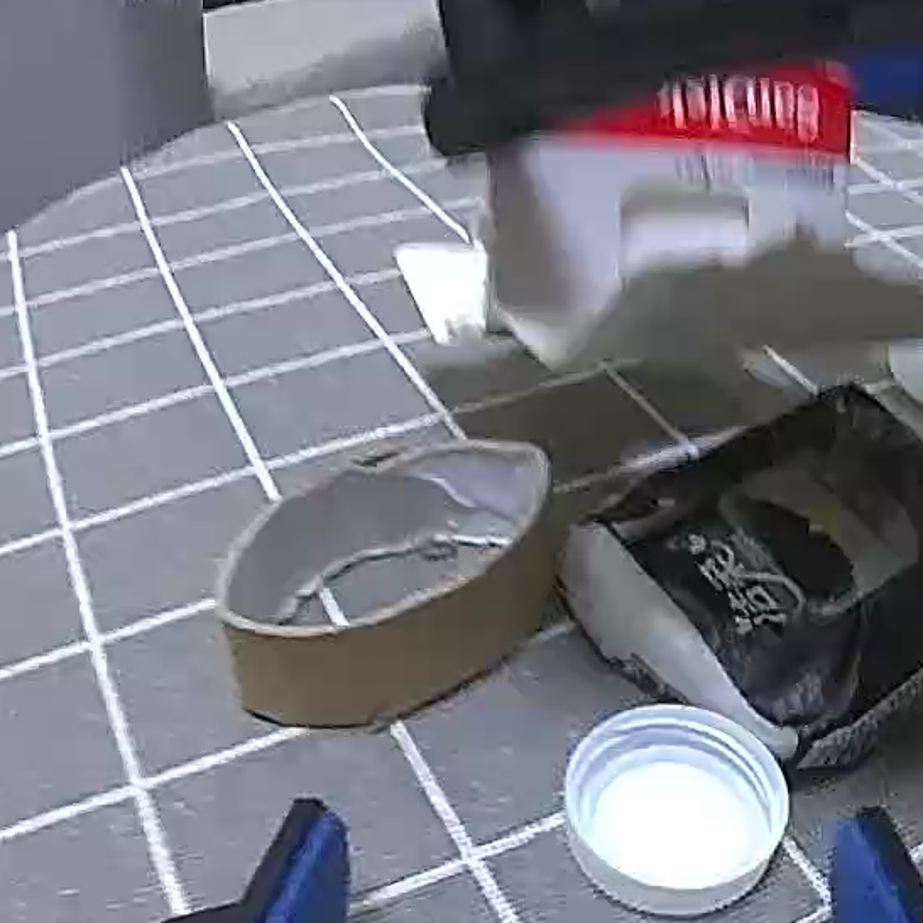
Which is closer to where the photo was taken from, the round white lid at (673,793) or the grey armchair at (53,44)? Answer in a sentence.
=> The round white lid is closest.
I'm about to grab the round white lid at (673,793). How wide is it? Tell me briefly.
=> Roughly 3.0 cm.
Find the real distance, not the image one, between the round white lid at (673,793) and the grey armchair at (53,44). Tell me briefly.
=> Looks like 86.0 cm.
